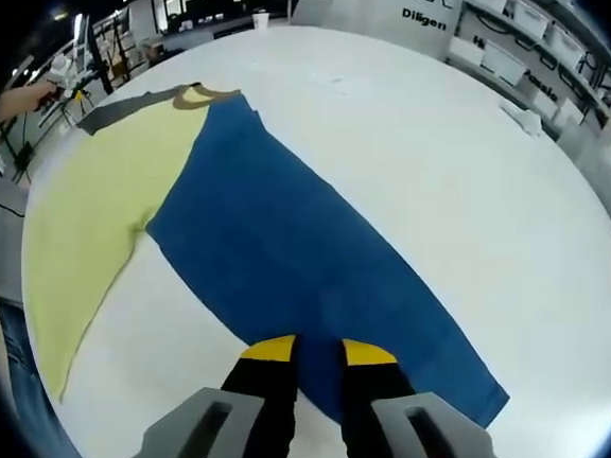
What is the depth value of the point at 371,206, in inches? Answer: About 6.6 in.
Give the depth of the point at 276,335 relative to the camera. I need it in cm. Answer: Approximately 11.9 cm.
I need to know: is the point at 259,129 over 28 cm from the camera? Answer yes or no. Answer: No
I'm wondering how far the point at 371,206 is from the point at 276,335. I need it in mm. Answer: Somewhere around 115 mm.
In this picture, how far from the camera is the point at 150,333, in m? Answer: About 0.114 m from the camera.
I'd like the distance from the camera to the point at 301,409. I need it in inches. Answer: I'd say 3.8 in.
